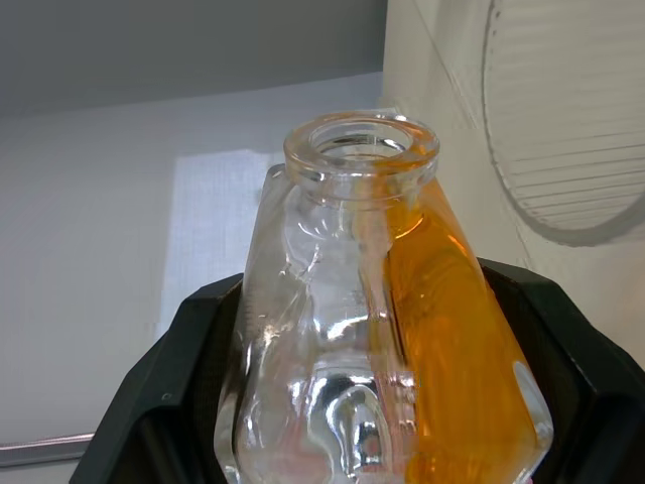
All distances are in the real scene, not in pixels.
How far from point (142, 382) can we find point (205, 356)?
10 mm

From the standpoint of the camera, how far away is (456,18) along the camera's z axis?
0.348 meters

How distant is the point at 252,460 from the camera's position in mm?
63

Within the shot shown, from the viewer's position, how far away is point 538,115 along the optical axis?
239mm

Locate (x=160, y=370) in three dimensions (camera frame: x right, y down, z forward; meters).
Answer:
(-0.025, 0.021, 0.063)

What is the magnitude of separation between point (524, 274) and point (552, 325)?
0.58 inches

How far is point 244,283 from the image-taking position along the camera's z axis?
0.084m

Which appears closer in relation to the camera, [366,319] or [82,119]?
[366,319]

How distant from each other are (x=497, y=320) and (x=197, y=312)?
2.14 inches

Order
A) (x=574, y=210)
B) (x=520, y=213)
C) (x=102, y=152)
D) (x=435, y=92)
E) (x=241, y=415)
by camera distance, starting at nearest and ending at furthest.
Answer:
(x=241, y=415)
(x=574, y=210)
(x=520, y=213)
(x=435, y=92)
(x=102, y=152)

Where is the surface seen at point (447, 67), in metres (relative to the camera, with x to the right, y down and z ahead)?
(0.124, -0.165, 0.379)

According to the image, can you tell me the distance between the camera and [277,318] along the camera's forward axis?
74 millimetres

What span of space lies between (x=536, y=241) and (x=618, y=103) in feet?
0.340

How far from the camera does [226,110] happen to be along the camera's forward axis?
2.902ft

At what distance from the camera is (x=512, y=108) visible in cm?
26.9

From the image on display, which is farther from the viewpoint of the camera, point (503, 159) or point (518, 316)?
point (503, 159)

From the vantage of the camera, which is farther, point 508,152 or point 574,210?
point 508,152

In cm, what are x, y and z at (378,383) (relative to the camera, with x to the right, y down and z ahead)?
(1.0, 2.4, 6.6)

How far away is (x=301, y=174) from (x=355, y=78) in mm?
914

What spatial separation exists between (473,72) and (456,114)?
0.165ft

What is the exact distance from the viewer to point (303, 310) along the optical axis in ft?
0.244

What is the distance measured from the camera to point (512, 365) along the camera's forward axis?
6.6 cm

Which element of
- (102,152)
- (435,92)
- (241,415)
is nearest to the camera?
(241,415)
